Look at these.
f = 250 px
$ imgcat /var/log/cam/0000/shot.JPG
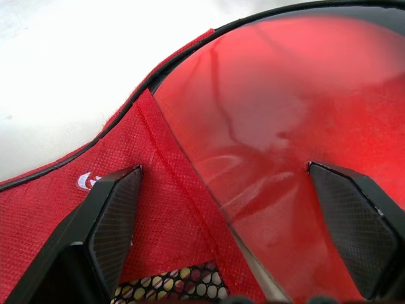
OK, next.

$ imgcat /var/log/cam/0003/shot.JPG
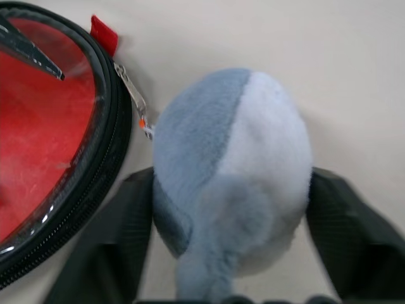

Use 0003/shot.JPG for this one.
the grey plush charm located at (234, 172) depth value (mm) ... 71
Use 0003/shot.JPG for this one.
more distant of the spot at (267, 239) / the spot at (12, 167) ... spot at (12, 167)
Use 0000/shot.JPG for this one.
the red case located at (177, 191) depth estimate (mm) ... 99
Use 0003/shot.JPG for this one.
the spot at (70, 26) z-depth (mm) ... 178
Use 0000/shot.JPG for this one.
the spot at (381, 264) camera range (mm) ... 64
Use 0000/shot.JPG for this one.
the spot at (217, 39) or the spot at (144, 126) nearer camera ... spot at (144, 126)
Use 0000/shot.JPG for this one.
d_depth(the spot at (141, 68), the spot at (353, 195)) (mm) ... 61
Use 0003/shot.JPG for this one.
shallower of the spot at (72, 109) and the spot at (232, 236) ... spot at (232, 236)
